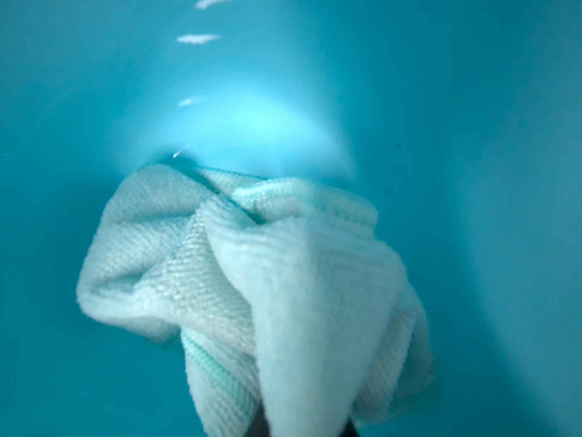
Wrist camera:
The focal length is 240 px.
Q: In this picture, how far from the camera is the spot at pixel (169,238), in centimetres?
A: 9.5
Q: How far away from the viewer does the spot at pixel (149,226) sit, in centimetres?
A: 9.8
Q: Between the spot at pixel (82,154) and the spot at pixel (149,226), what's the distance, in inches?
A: 1.7
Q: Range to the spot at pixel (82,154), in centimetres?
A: 10.6
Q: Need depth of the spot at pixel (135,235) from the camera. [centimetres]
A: 9.7
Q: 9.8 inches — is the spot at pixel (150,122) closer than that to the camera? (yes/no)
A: Yes.
